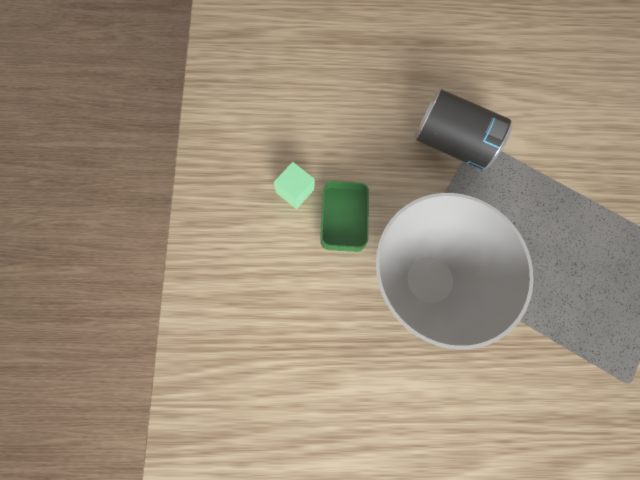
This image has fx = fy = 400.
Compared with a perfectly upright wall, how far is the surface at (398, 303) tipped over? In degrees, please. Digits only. 29
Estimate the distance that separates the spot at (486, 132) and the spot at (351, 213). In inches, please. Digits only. 8.0
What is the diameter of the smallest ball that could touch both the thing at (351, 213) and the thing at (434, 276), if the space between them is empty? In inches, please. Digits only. 1.5
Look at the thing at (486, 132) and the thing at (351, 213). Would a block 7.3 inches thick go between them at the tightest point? no
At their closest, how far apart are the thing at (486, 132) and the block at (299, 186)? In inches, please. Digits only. 6.1
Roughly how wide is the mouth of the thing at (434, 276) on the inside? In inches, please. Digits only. 6.7
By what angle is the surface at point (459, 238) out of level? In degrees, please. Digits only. 56
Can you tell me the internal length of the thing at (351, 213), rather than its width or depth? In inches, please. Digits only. 3.5
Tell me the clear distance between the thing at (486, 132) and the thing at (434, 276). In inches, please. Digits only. 3.6
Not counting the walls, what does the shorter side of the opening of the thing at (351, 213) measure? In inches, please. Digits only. 2.3
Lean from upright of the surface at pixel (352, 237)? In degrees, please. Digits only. 90
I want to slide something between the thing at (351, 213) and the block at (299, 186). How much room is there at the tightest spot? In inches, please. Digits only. 0.5
